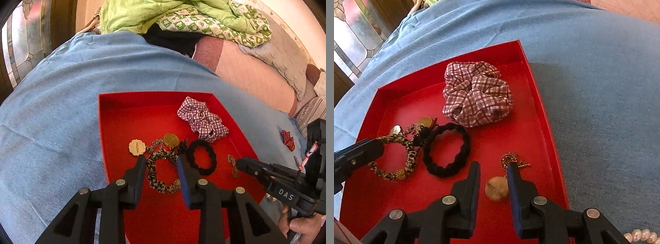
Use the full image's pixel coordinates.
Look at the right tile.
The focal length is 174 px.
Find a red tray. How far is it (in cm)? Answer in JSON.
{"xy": [546, 124], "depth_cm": 12.9}
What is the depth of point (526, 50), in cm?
24.4
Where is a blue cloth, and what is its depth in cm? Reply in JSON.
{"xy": [636, 96], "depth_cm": 14.5}
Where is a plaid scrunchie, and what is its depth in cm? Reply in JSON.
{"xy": [478, 93], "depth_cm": 16.1}
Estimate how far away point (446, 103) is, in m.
0.17
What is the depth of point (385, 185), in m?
0.17
